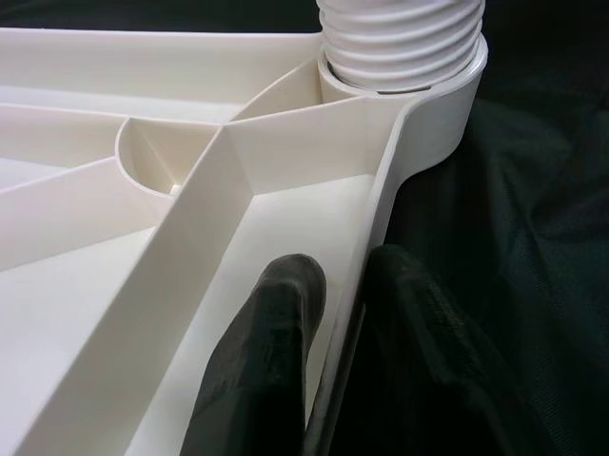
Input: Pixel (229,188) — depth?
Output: 144 millimetres or so.
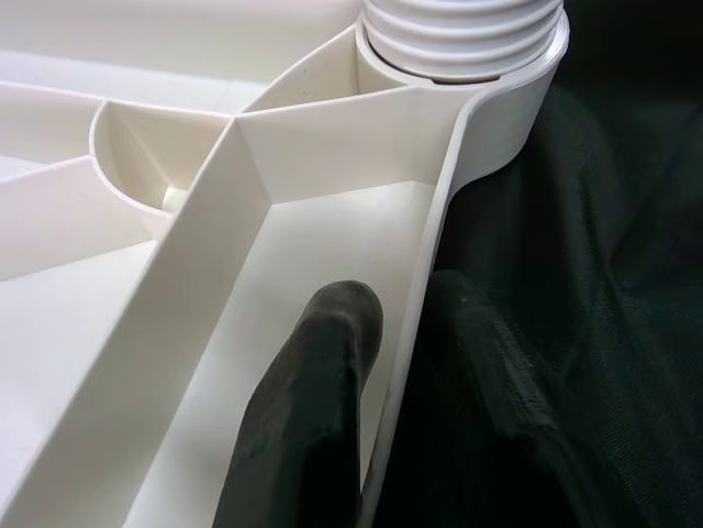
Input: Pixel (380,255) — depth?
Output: 138 millimetres or so.
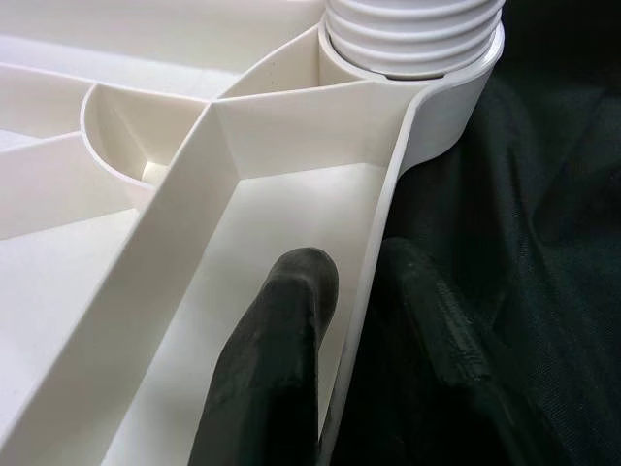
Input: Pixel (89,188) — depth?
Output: 142 millimetres or so.
